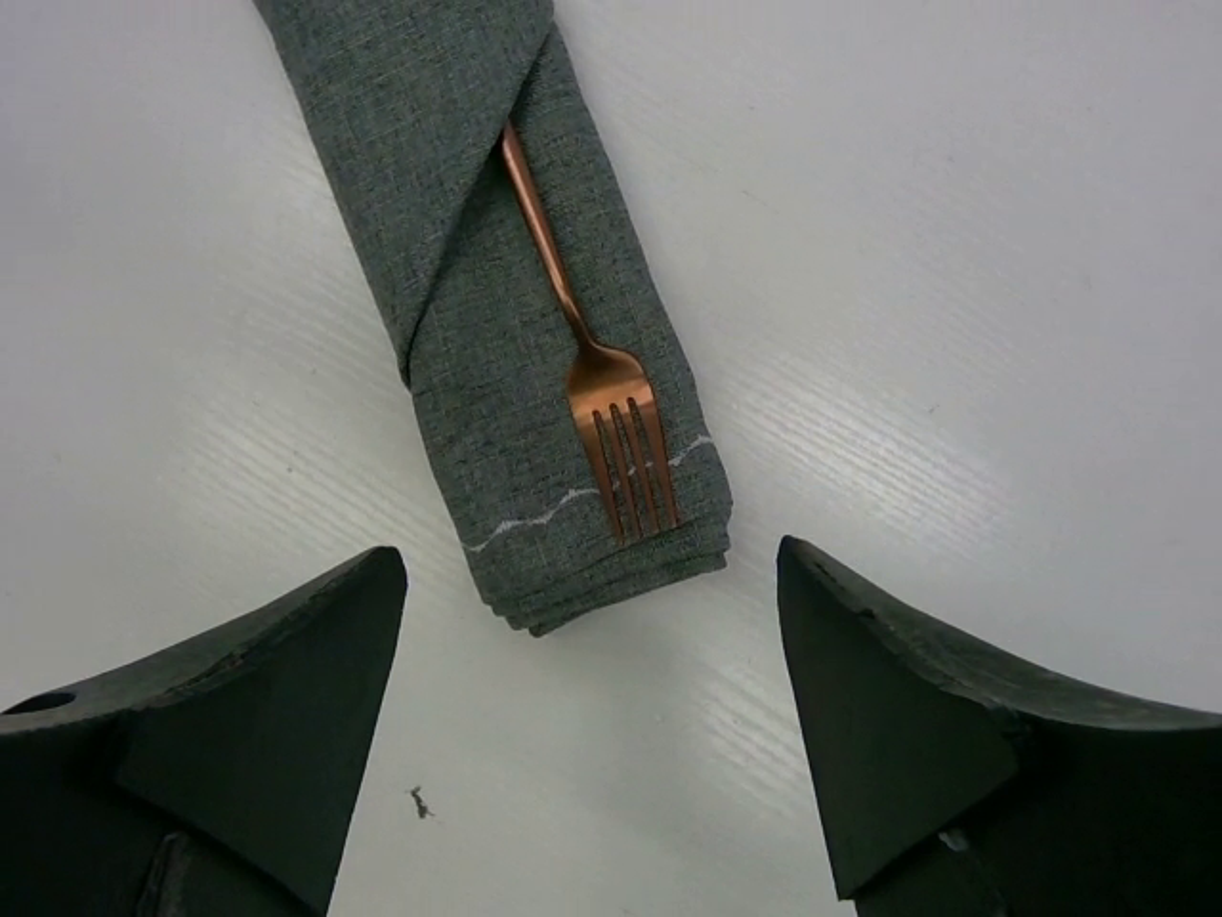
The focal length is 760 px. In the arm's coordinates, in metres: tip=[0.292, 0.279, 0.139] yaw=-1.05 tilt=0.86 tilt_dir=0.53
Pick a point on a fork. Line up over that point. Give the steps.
Fork: at (615, 411)
Where the gripper would land: (600, 521)
Gap right in the picture: about 0.005 m
Gap up in the picture: about 0.034 m
Picture right, in the arm's axes = (cos(yaw), sin(yaw)) = (cos(-1.05), sin(-1.05)) = (0.498, -0.867)
Picture up, in the arm's axes = (-sin(yaw), cos(yaw)) = (0.867, 0.498)
Move = gap right * picture right + gap up * picture up = 0.005 * (0.498, -0.867) + 0.034 * (0.867, 0.498) = (0.032, 0.013) m
New position = tip + move = (0.292, 0.279) + (0.032, 0.013) = (0.324, 0.292) m
Distance to move = sqrt(0.032^2 + 0.013^2) = 0.035 m
Already lined up (within 0.02 m)? 0.035 >= 0.02, so no
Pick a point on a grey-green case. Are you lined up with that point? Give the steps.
Grey-green case: at (459, 249)
Where the gripper would land: (600, 521)
Gap right in the picture: about -0.044 m
Gap up in the picture: about 0.085 m
Picture right, in the arm's axes = (cos(yaw), sin(yaw)) = (cos(-1.05), sin(-1.05)) = (0.498, -0.867)
Picture up, in the arm's axes = (-sin(yaw), cos(yaw)) = (0.867, 0.498)
Move = gap right * picture right + gap up * picture up = -0.044 * (0.498, -0.867) + 0.085 * (0.867, 0.498) = (0.052, 0.080) m
New position = tip + move = (0.292, 0.279) + (0.052, 0.080) = (0.344, 0.359) m
Distance to move = sqrt(0.052^2 + 0.080^2) = 0.095 m
Lined up (within 0.02 m)? 0.095 >= 0.02, so no
